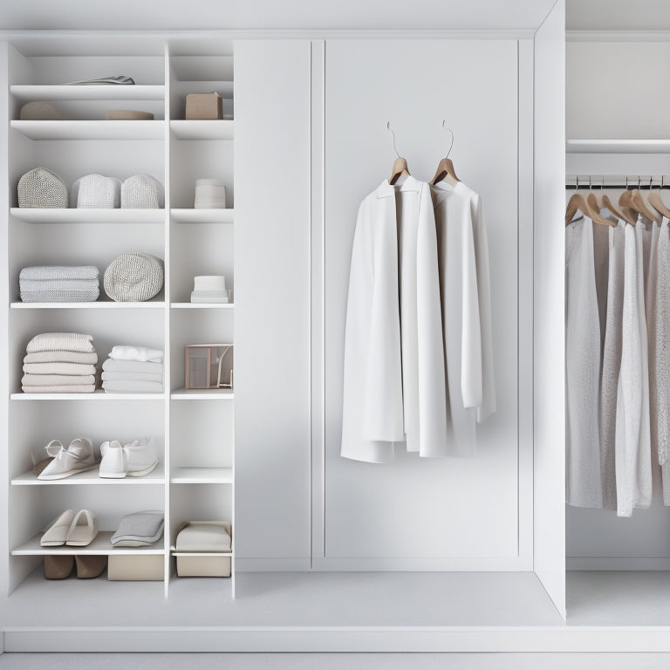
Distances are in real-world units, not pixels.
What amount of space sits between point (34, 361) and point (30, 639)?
105 cm

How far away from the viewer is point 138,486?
9.16 ft

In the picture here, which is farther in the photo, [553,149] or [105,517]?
[105,517]

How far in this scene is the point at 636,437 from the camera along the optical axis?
2.16m

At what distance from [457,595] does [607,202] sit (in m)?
1.65

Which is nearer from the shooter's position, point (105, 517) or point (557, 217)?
point (557, 217)

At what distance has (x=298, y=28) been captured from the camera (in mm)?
2463

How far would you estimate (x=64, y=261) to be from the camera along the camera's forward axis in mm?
2783

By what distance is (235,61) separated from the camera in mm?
2498

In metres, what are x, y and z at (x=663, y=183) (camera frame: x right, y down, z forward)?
(1.41, -0.65, 2.58)

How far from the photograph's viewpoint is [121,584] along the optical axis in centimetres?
248

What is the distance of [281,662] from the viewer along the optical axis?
207 cm

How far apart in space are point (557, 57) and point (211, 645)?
2447mm

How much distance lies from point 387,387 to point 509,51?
1.50 m

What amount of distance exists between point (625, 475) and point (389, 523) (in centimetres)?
94

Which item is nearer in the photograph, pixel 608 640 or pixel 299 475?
pixel 608 640

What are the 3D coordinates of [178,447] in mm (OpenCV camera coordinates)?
(-714, 515, 2754)

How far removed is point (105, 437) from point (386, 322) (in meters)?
1.47

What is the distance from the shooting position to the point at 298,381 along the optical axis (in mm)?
2537

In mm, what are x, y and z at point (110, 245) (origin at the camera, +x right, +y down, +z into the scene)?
(-1039, -414, 2793)

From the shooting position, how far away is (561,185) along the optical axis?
2.18 m
